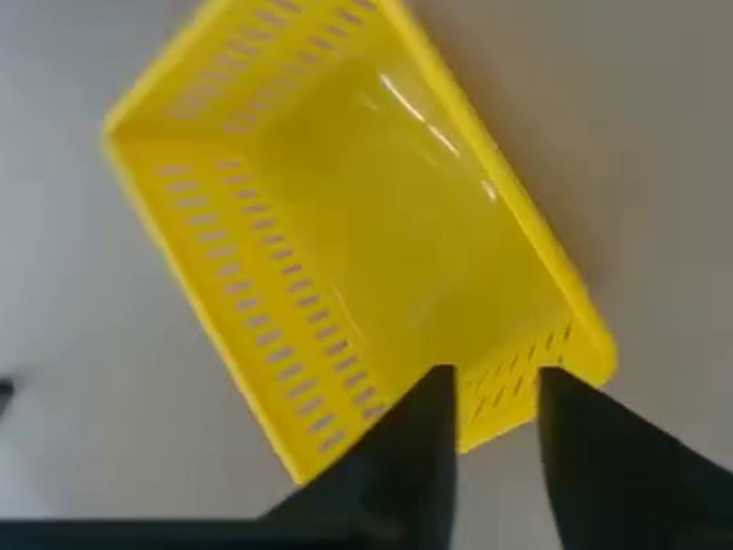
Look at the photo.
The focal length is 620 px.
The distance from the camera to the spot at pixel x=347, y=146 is 23.7 centimetres.
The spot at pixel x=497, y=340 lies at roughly 21.9 centimetres from the camera.
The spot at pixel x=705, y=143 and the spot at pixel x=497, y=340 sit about 9.5 centimetres from each other.
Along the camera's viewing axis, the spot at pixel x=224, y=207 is 23.7 centimetres out.
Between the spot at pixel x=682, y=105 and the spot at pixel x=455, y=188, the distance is 7.9 centimetres.
